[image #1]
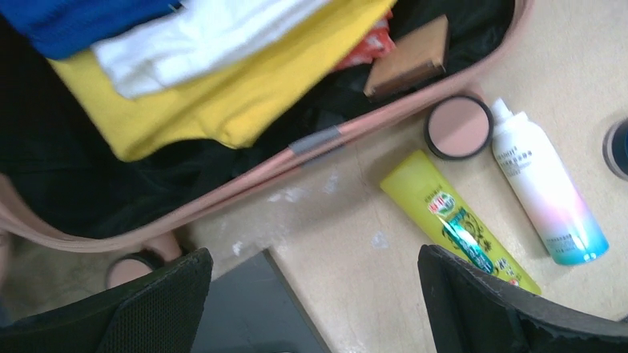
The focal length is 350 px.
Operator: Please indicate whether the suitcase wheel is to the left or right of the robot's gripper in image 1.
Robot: right
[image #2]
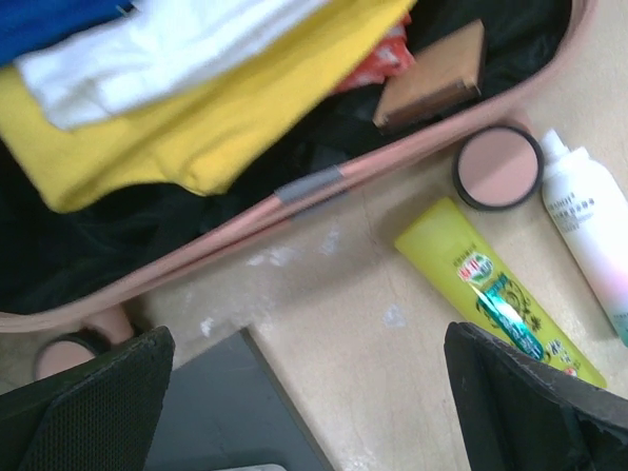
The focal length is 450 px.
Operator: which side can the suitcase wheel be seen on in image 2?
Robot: right
